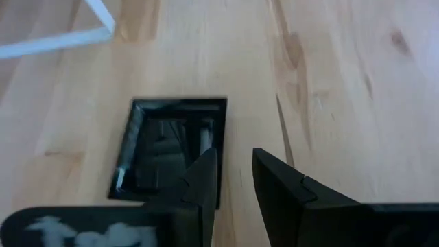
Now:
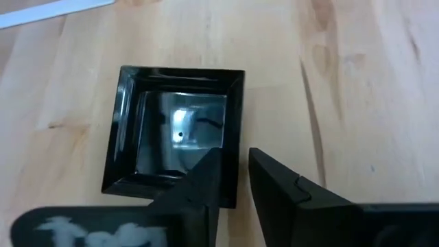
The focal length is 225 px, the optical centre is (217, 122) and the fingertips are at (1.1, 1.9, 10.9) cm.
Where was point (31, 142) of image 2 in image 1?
[27, 168]
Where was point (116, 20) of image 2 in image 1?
[114, 56]
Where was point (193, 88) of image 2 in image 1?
[186, 114]
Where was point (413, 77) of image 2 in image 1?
[368, 110]
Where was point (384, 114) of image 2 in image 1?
[345, 143]
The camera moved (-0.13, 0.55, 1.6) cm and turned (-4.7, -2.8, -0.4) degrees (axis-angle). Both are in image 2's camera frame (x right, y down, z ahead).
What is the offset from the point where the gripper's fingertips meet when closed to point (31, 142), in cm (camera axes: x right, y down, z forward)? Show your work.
In image 1: (27, 168)
Lens distortion: small
With the camera's turn undone = (27, 168) rotated by (4.7, 2.8, 0.4) degrees = (47, 146)
Shift in x = 47 - 31 = 16 px
Pixels from centre = 47 - 217 = -170 px
Depth = (focal length * move right - pixels from centre * move ahead) / shift = (225 * (-0.13) - (-170) * 1.6) / 16 = (-29.25 - (-272)) / 16 = 242.75 / 16 = 15.2 cm
Right of the camera ≈ -12.8 cm
Down from the camera ≈ 1.4 cm
From the fingertips = (right, down, depth) - fingertips = (-12.8, 1.4, 15.2) - (1.1, 1.9, 10.9) = (-13.9, -0.5, 4.3) cm
Is that point where the fingertips would close? no
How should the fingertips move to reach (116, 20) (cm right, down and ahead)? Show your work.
In image 1: (114, 56)
Lens distortion: small
With the camera's turn undone = (114, 56) rotated by (4.7, 2.8, 0.4) degrees = (125, 36)
Shift in y = 36 - 20 = 16 px
Pixels from centre = 36 - 122 = -86 px
Depth = (focal length * move down - pixels from centre * move ahead) / shift = (225 * 0.55 - (-86) * 1.6) / 16 = (123.75 - (-137.6)) / 16 = 261.35 / 16 = 16.3 cm
Right of the camera ≈ -7.5 cm
Down from the camera ≈ -7.5 cm
From the fingertips = (right, down, depth) - fingertips = (-7.5, -7.5, 16.3) - (1.1, 1.9, 10.9) = (-8.6, -9.4, 5.4) cm
Is that point where the fingertips would close? no
